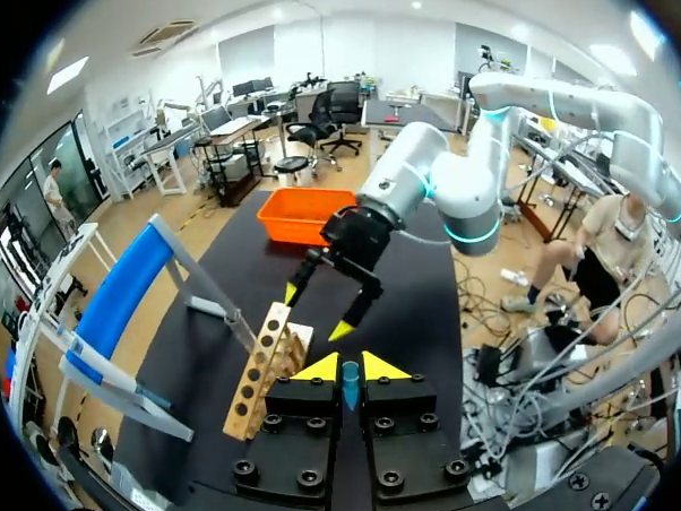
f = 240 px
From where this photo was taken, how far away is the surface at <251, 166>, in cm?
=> About 257 centimeters
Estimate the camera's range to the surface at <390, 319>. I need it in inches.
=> About 19 inches
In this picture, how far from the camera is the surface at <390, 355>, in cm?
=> About 42 centimeters
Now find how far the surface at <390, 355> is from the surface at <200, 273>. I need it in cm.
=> About 39 centimeters
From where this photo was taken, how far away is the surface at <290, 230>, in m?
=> About 0.60 meters
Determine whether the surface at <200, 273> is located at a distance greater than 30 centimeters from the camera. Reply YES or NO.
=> YES
